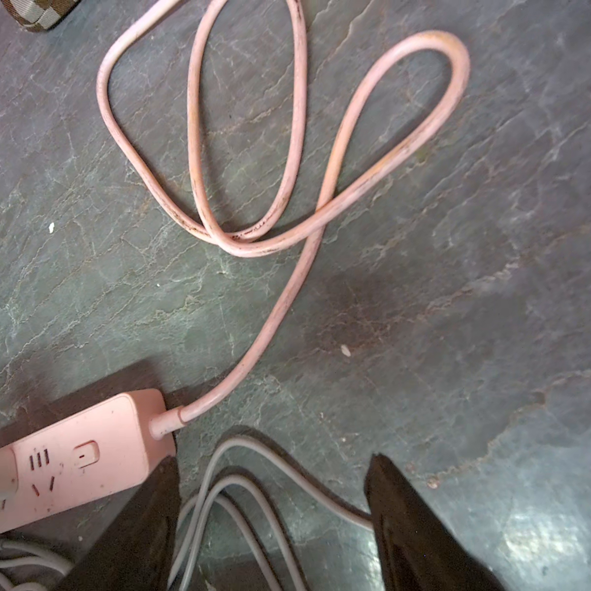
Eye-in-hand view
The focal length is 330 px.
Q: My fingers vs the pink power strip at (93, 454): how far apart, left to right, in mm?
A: left 96 mm
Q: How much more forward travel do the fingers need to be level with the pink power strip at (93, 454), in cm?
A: roughly 5.9 cm
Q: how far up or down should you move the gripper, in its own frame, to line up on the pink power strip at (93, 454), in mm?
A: down 66 mm
